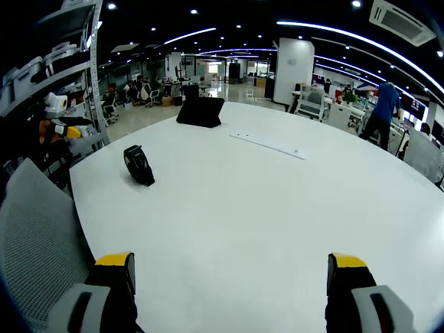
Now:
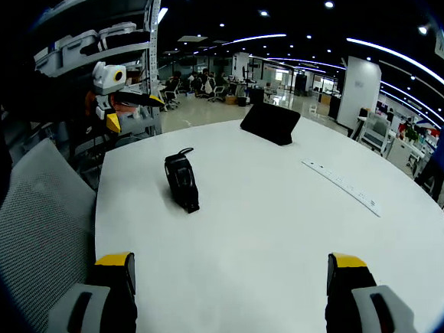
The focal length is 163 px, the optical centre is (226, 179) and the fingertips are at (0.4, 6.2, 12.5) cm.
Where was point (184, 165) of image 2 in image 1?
[139, 151]
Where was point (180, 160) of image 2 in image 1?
[135, 149]
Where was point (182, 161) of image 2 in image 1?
[136, 149]
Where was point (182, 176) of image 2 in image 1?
[138, 159]
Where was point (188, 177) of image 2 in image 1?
[143, 159]
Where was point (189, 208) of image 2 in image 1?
[147, 183]
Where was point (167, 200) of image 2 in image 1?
[130, 183]
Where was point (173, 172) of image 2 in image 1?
[132, 158]
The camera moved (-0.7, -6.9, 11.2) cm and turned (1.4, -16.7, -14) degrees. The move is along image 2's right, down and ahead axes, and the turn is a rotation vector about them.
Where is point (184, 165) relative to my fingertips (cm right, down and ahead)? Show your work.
Same point in image 1: (139, 151)
Lens distortion: too large to triangulate
Depth by eye ≈ 28.3 cm
Right of the camera = (x − centre x) × depth ÷ focal length = (184 − 226) × 28.3 ÷ 163 = -7.3 cm
Down from the camera = (y − centre y) × depth ÷ focal length = (165 − 179) × 28.3 ÷ 163 = -2.4 cm
From the fingertips = (right, down, depth) − fingertips = (-7.3, -2.4, 28.3) − (0.4, 6.2, 12.5) = (-7.7, -8.6, 15.8) cm
If I closed now, would that point be between the fingertips? no
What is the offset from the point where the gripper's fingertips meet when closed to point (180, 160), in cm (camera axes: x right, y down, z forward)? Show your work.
Same point in image 1: (135, 149)
Lens distortion: too large to triangulate
Depth by eye ≈ 28.6 cm
Right of the camera ≈ -8.3 cm
Down from the camera ≈ -3.6 cm
From the fingertips = (right, down, depth) − fingertips = (-8.3, -3.6, 28.6) − (0.4, 6.2, 12.5) = (-8.7, -9.8, 16.1) cm
If I closed now, would that point be between the fingertips? no
